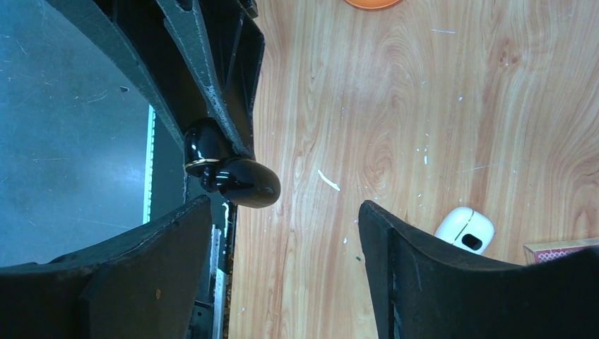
What's the depth to the spot at [273, 162] (cm)? A rough figure will do. Digits only. -> 36
what depth is the spot at [121, 155] at
Measure in cm. A rough figure will do. Digits only. -> 42
What depth would a depth sensor at the camera report for the spot at [509, 26] (cm)? A rough figure will do. Digits only. -> 29
How far is it from the spot at [121, 155] over to the spot at [484, 138] (cm)? A rough figure will do. Digits only. -> 45
I'd like the distance from the camera to the spot at [341, 219]. Measure in cm. A rough figure will do. Digits only. -> 35
Looking at this photo, what's the depth of the spot at [484, 138] (cm)? A rough figure will do. Digits only. -> 30
